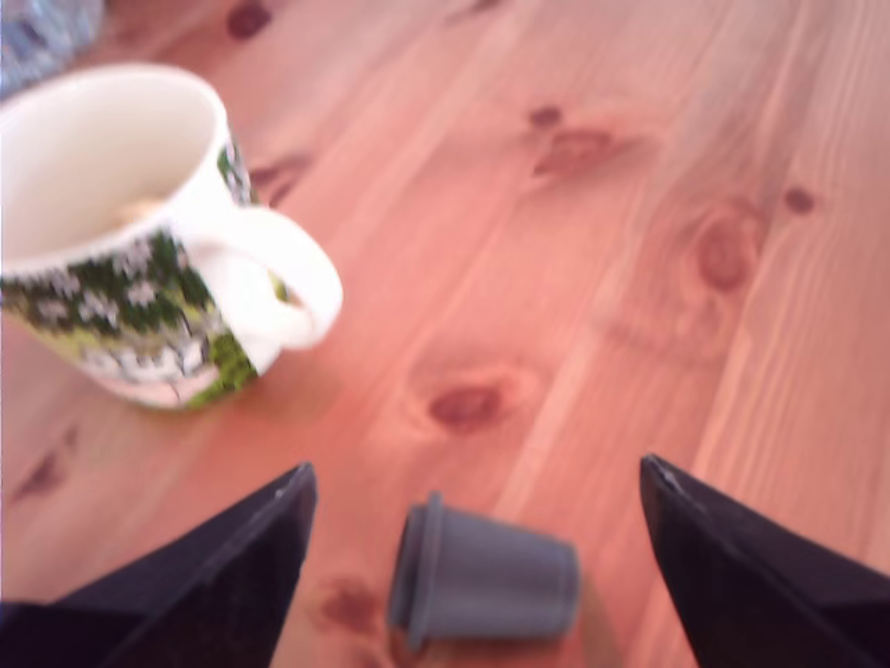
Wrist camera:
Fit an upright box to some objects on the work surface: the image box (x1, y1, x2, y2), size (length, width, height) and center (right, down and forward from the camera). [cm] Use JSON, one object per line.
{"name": "gray plastic cup", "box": [388, 493, 580, 650], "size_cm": [4.3, 3.0, 2.7], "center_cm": [1.1, 6.3, 15.4]}

